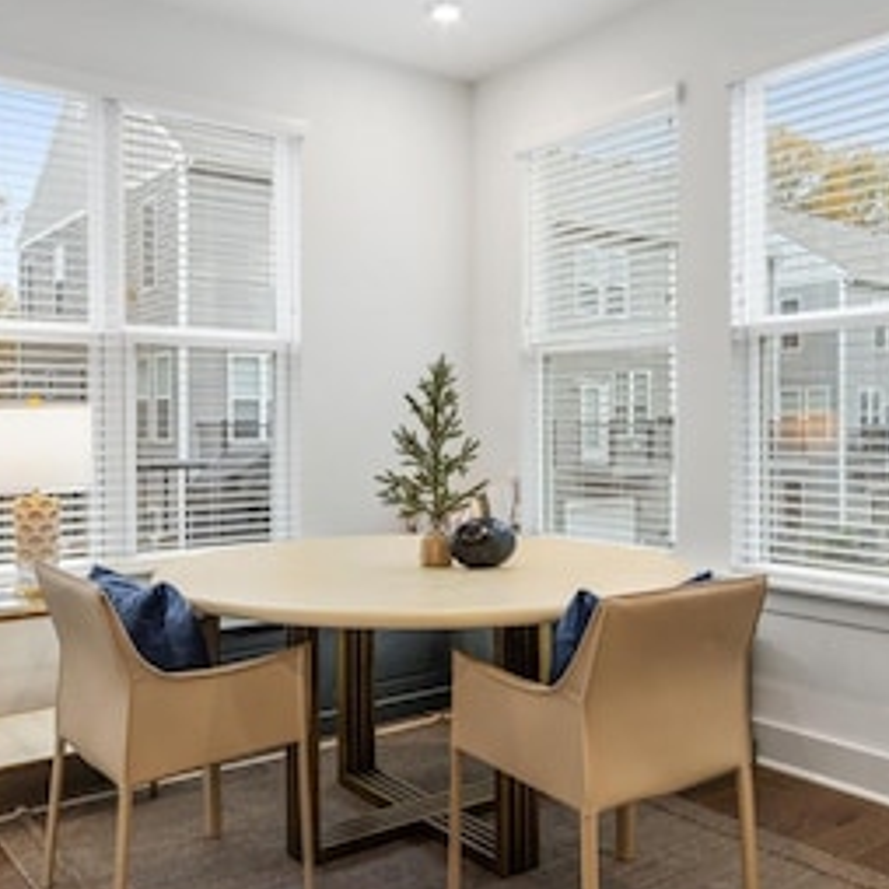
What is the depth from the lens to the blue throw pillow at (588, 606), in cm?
226.0
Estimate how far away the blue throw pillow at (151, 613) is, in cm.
244.5
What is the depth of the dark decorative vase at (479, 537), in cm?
290.2
